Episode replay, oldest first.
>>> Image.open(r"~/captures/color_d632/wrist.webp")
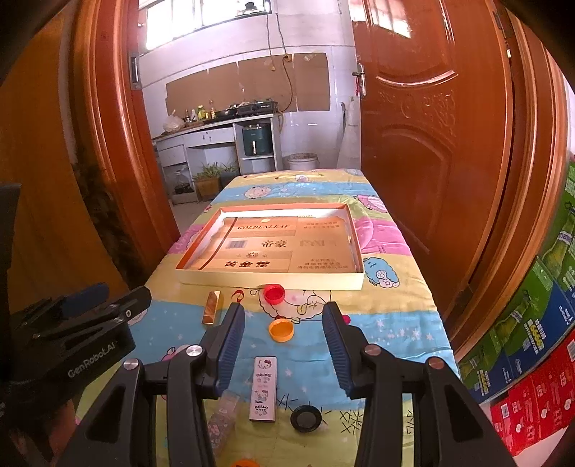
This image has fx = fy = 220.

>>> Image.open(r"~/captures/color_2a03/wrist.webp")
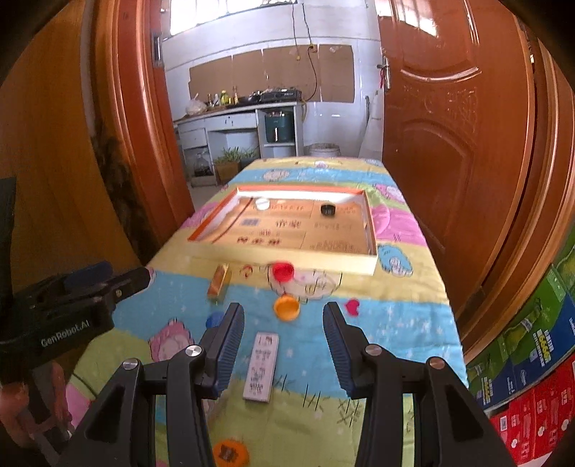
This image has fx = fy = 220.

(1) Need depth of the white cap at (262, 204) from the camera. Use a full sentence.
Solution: The white cap at (262, 204) appears at a camera distance of 46.6 cm.
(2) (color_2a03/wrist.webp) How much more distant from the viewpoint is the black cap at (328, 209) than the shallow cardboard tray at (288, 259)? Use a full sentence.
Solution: The camera's distance to the black cap at (328, 209) is greater than its distance to the shallow cardboard tray at (288, 259) by 11.0 cm.
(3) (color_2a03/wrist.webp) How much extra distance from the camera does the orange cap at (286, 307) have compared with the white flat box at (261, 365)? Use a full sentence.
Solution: Relative to the white flat box at (261, 365), the orange cap at (286, 307) is further back by 5.9 cm.
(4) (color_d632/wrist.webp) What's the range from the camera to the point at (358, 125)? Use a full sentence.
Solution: The point at (358, 125) has a depth from the camera of 138.8 cm.
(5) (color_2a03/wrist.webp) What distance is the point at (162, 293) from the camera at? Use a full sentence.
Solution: As far as I can tell, the point at (162, 293) is 29.5 cm from the camera.
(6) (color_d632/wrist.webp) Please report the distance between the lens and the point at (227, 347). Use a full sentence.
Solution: From where the picture was taken, the point at (227, 347) is about 8.4 cm away.
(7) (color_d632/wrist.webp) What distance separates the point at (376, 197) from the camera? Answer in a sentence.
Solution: The camera's distance to the point at (376, 197) comes out to 56.9 cm.
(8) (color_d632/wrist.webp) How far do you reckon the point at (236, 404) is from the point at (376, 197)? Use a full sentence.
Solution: Taking depth into account, the point at (236, 404) and the point at (376, 197) are 58.1 cm apart.
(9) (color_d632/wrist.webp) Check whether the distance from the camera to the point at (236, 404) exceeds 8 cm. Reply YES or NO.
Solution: YES
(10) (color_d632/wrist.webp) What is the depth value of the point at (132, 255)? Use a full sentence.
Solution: As far as I can tell, the point at (132, 255) is 35.7 cm from the camera.
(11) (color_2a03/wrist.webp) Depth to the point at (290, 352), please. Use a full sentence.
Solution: The picture puts the point at (290, 352) at a depth of 22.0 cm.
